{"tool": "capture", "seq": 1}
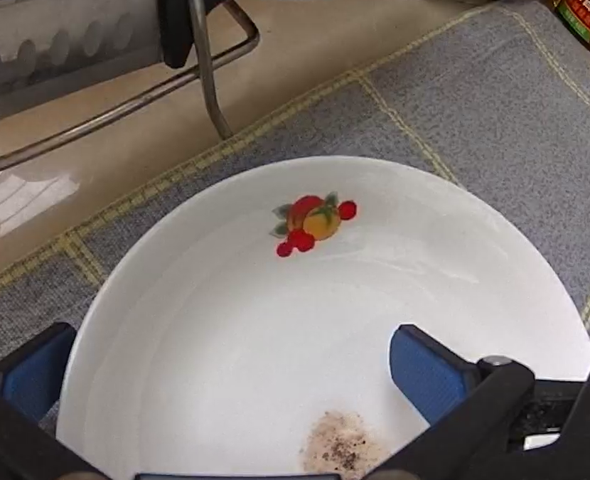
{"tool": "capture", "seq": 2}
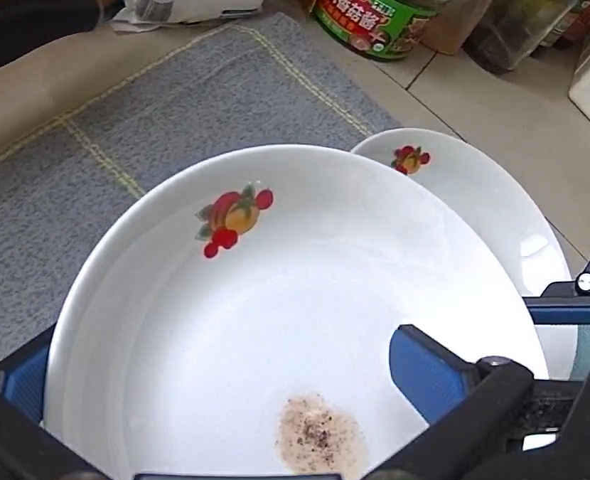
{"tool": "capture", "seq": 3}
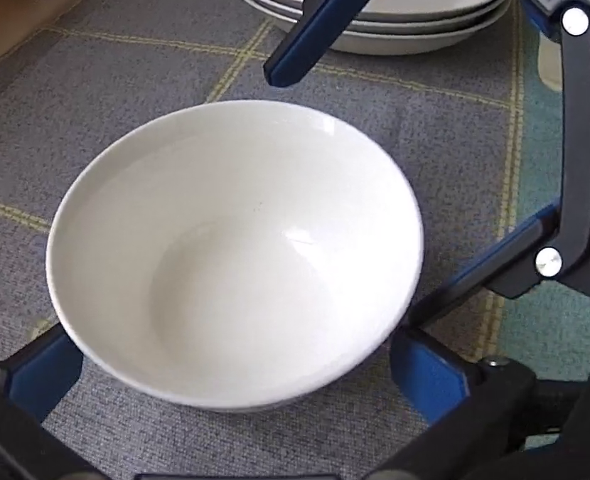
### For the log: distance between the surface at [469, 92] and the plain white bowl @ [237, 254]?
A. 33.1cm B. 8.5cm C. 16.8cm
C

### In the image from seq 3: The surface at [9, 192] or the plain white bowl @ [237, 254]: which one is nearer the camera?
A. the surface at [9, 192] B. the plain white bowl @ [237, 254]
B

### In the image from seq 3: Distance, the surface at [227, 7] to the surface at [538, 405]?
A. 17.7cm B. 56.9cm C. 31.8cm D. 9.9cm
C

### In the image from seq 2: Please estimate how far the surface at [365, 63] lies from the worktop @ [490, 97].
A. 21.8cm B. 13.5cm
B

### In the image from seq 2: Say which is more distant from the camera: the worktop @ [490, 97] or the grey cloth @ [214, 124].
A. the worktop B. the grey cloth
A

